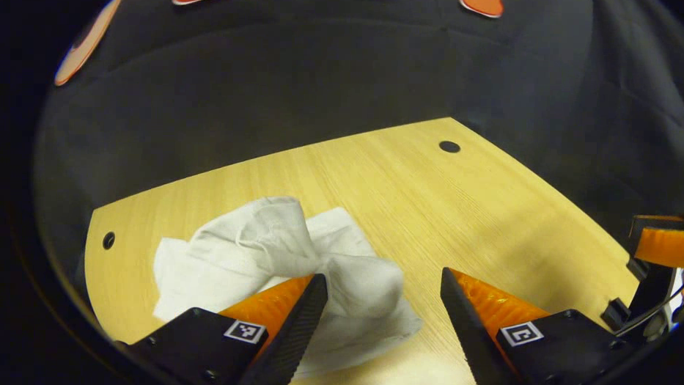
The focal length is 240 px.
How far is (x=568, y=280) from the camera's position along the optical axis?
21.2 centimetres

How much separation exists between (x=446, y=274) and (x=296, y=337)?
0.315 ft

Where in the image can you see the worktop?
(474, 216)

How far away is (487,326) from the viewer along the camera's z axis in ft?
0.226

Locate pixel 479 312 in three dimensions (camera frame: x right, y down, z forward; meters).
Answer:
(0.059, 0.066, 0.082)

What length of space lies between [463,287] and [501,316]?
0.036 meters

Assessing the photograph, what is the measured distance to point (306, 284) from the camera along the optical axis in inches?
5.16

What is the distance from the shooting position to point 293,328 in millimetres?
87

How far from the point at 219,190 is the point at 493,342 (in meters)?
0.456

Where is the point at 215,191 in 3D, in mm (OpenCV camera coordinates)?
(-242, 1, 403)

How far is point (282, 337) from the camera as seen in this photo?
7.7 cm

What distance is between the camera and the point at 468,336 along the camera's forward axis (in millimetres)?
76

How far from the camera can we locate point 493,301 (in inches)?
3.39

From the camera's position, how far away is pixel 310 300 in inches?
4.61
